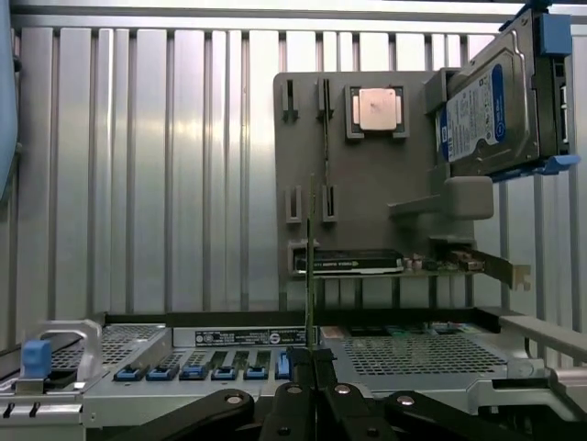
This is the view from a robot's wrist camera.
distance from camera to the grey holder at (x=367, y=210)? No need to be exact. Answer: 38 cm
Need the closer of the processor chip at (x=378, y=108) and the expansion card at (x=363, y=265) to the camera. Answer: the expansion card
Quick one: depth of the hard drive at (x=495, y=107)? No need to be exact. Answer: 27 cm
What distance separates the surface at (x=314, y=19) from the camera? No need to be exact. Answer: 39 cm
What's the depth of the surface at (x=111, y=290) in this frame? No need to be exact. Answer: 37 cm
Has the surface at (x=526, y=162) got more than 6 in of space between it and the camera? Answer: yes
